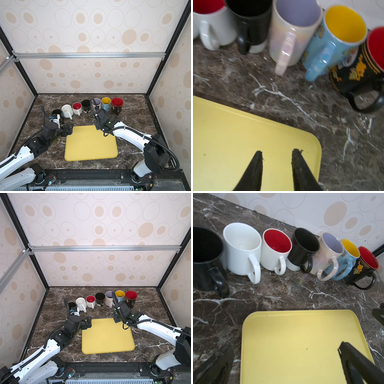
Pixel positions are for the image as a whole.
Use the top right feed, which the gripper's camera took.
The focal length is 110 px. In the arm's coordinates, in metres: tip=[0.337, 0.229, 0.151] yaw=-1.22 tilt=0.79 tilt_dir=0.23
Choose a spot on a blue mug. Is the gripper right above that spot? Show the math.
Blue mug: pixel (331, 49)
Spot straight below the gripper: (268, 141)
Gap right in the picture ≈ 0.098 m
Gap up in the picture ≈ 0.141 m
Picture right, in the arm's axes = (cos(yaw), sin(yaw)) = (cos(-1.22), sin(-1.22)) = (0.344, -0.939)
Picture up, in the arm's axes = (-sin(yaw), cos(yaw)) = (0.939, 0.344)
Move = gap right * picture right + gap up * picture up = 0.098 * (0.344, -0.939) + 0.141 * (0.939, 0.344) = (0.166, -0.044) m
New position = tip + move = (0.337, 0.229) + (0.166, -0.044) = (0.503, 0.185) m
Distance to move = sqrt(0.166^2 + (-0.044)^2) = 0.172 m
Lined up (within 0.02 m)? 0.172 >= 0.02, so no
